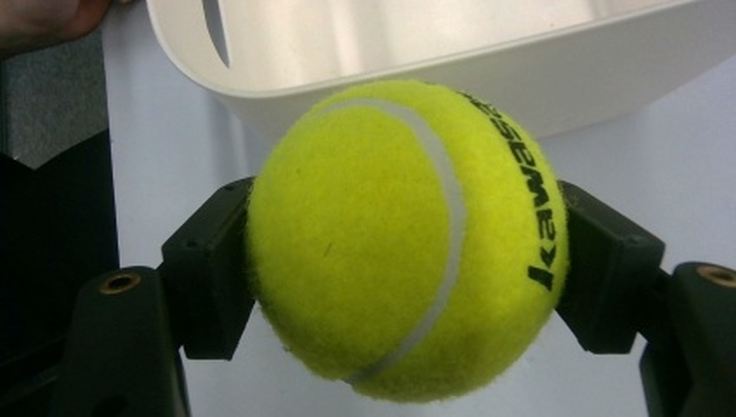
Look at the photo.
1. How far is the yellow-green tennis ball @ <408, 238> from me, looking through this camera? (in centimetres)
about 6.6 centimetres
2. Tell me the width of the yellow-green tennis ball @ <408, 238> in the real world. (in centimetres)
about 6.8 centimetres
